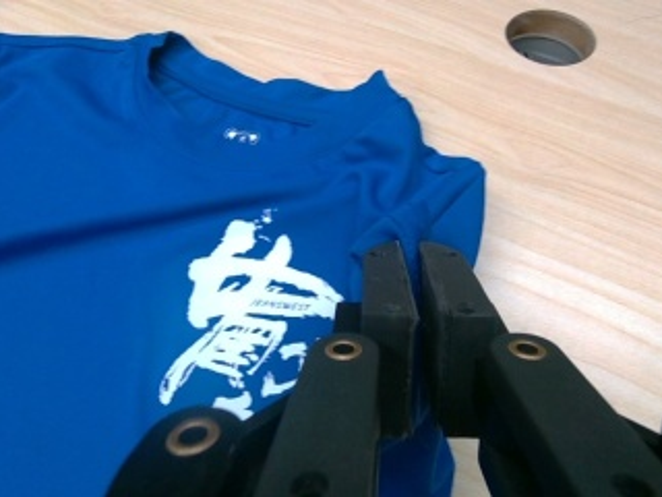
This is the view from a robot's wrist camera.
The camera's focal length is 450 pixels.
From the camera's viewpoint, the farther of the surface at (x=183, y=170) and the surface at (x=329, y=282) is the surface at (x=183, y=170).
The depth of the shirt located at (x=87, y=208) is 20.7 cm.
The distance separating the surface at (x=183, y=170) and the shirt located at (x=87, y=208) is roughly 4.4 cm.
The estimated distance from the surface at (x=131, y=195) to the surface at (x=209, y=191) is 3.6 cm.
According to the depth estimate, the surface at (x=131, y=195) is 20.8 cm from the camera.
